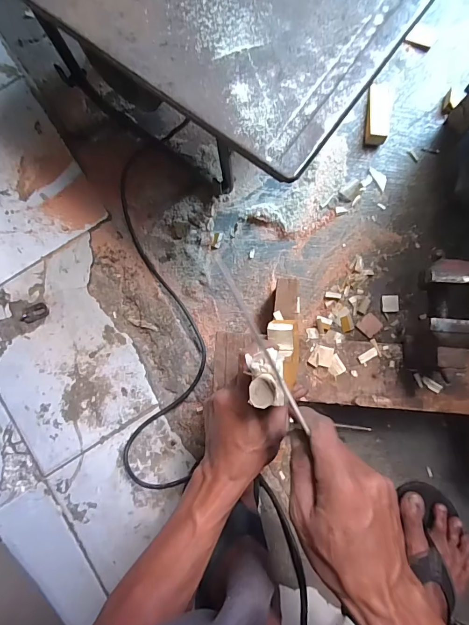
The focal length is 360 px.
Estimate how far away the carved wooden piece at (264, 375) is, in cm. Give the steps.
Edges: (260, 351), (265, 409)
Physical size ≈ 5.2 cm
Size in the image = √((265 − 260)² + (409 − 351)²) = 58 px
Depth = focal length × physical size ÷ size in the image = 360 × 5.2 ÷ 58 = 32.3 cm
